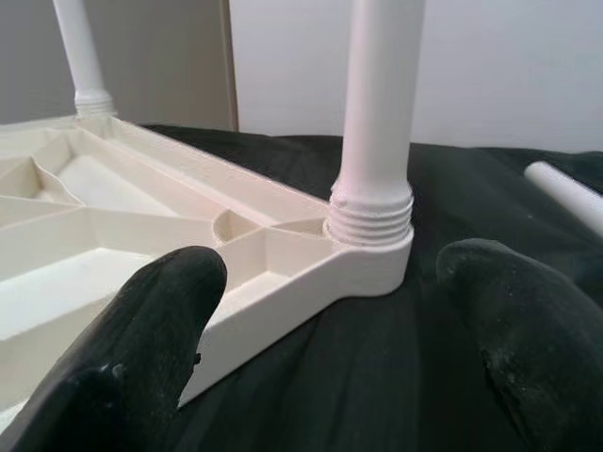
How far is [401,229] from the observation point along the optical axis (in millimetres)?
196

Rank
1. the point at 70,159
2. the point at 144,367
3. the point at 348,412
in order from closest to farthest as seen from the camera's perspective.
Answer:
the point at 144,367 → the point at 348,412 → the point at 70,159

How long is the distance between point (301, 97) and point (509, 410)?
49.1 centimetres

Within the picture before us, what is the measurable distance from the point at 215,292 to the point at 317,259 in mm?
116

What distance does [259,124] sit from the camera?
0.551 m

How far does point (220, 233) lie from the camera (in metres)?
0.238

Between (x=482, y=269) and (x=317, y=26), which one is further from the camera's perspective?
(x=317, y=26)

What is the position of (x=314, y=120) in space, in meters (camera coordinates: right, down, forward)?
(0.017, -0.139, 0.520)

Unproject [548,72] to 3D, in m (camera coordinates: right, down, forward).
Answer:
(0.271, -0.164, 0.417)

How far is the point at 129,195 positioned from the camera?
317 mm

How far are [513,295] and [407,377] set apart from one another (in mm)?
94

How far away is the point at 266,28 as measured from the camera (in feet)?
1.654

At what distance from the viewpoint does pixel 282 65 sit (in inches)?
20.19

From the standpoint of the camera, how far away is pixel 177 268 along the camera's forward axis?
0.081 meters

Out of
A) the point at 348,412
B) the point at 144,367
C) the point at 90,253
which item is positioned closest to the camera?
the point at 144,367

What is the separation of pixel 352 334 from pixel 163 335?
0.125 meters

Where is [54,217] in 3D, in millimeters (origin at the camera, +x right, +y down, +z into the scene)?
(-148, -2, 227)

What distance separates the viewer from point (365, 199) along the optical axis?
0.630ft

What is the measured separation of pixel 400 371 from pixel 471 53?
1.315 feet

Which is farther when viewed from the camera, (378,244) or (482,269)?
(378,244)

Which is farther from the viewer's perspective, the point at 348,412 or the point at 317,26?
the point at 317,26

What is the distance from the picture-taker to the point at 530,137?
0.441 metres

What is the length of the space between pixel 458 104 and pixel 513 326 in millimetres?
436
